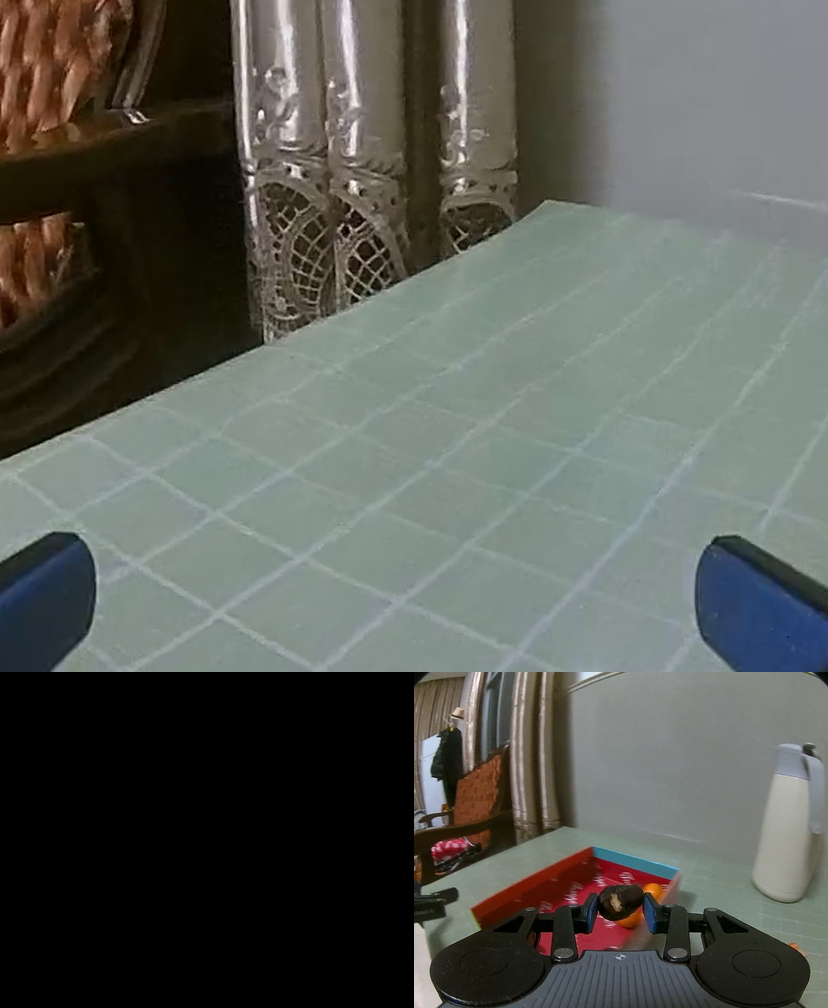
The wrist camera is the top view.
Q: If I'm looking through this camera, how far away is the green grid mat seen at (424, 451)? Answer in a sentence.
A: Its depth is about 32.6 cm.
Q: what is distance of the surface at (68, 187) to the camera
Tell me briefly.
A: Depth: 60.0 cm.
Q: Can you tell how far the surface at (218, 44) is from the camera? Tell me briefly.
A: 70.2 cm, roughly.
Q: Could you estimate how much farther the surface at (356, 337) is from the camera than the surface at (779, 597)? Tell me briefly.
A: Approximately 30.9 cm.
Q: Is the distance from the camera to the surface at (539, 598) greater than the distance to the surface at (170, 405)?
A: No
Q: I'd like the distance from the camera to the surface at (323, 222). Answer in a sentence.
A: It's 63.2 cm away.
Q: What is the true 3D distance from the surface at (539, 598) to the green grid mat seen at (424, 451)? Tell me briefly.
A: About 8.9 cm apart.
